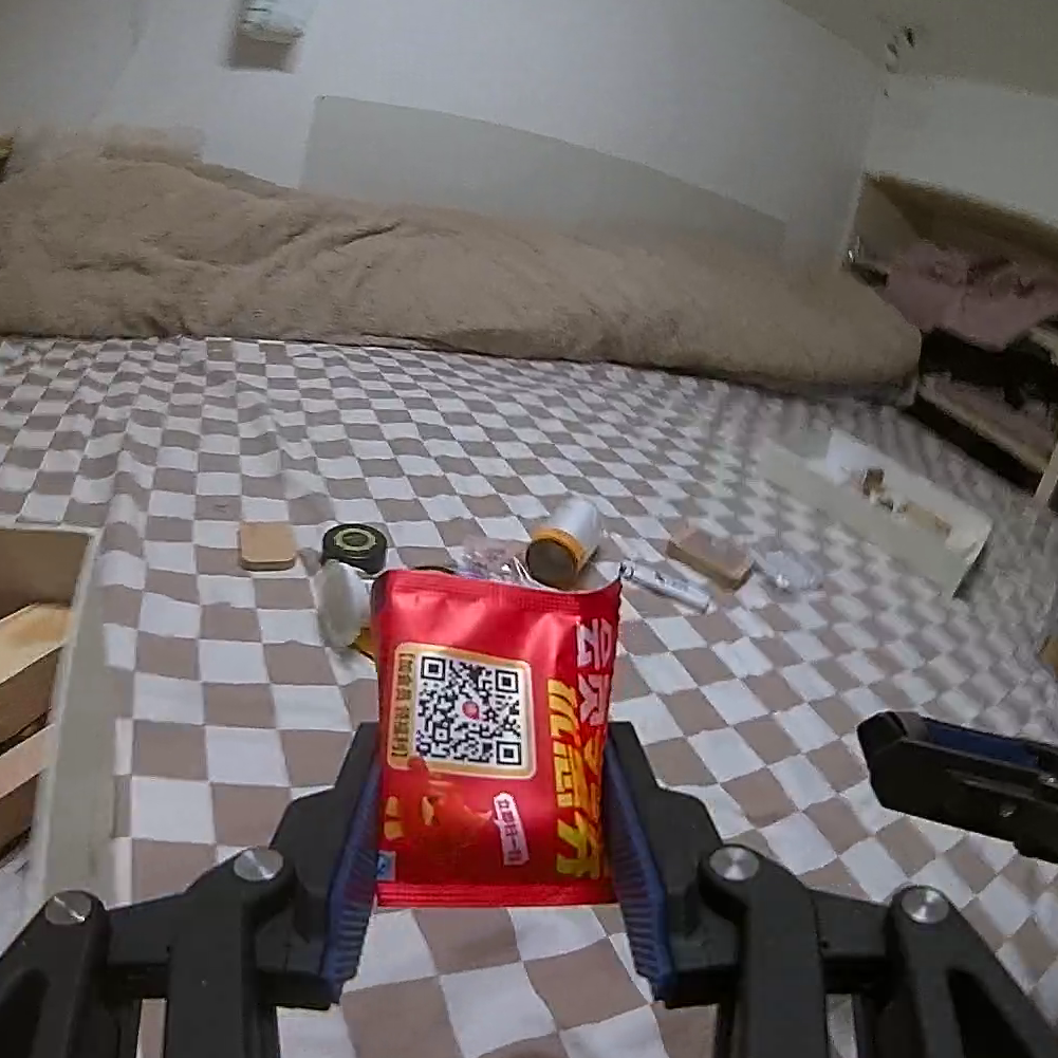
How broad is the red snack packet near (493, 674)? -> about 1.6 inches
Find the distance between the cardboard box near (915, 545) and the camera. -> about 25.6 inches
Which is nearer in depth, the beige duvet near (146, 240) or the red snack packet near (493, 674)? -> the red snack packet
